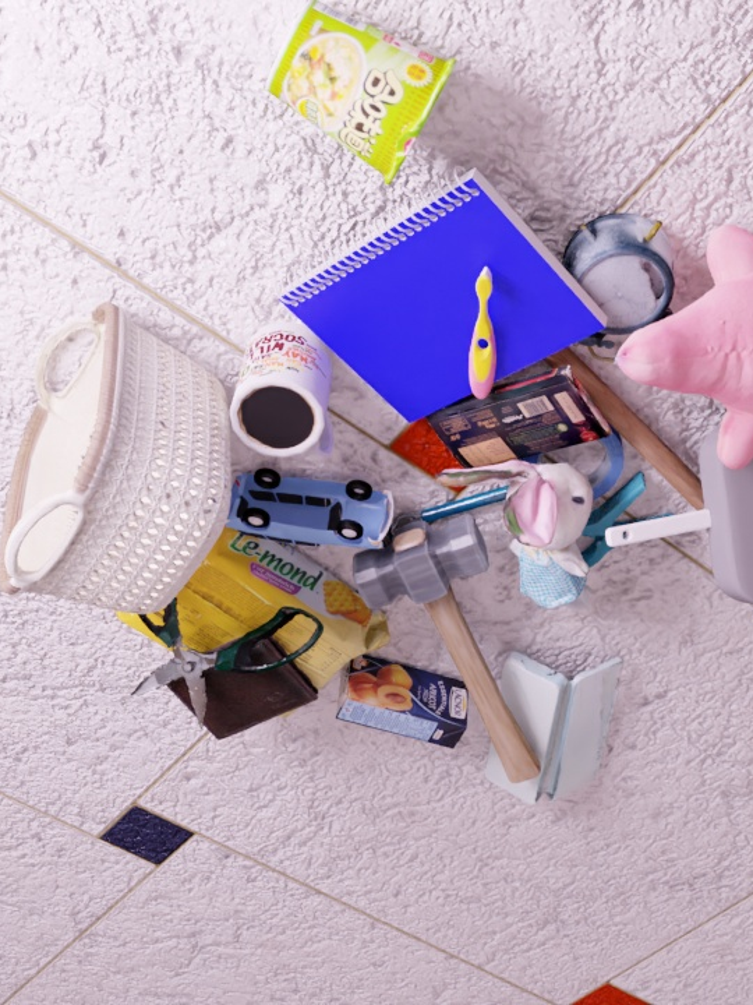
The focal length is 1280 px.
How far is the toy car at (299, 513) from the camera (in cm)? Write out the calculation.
Edges: (231, 498), (394, 518)
Real size across the view ≈ 14.7 cm
Size in the image = √((394 - 231)² + (518 - 498)²) = 164 px
Depth = focal length · real size / size in the image = 1280 · 14.7 / 164 = 114.7 cm
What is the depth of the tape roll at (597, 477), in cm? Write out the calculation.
Edges: (530, 461), (616, 433)
Real size across the view ≈ 8.0 cm
Size in the image = √((616 - 530)² + (461 - 433)²) = 90 px
Depth = focal length · real size / size in the image = 1280 · 8.0 / 90 = 113.8 cm
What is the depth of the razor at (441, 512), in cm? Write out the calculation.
Edges: (393, 527), (507, 488)
Real size across the view ≈ 11.1 cm
Size in the image = √((507 - 393)² + (527 - 488)²) = 120 px
Depth = focal length · real size / size in the image = 1280 · 11.1 / 120 = 118.4 cm
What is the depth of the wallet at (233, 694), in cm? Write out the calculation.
Edges: (177, 698), (284, 649)
Real size across the view ≈ 11.1 cm
Size in the image = √((284 - 177)² + (698 - 649)²) = 118 px
Depth = focal length · real size / size in the image = 1280 · 11.1 / 118 = 120.4 cm
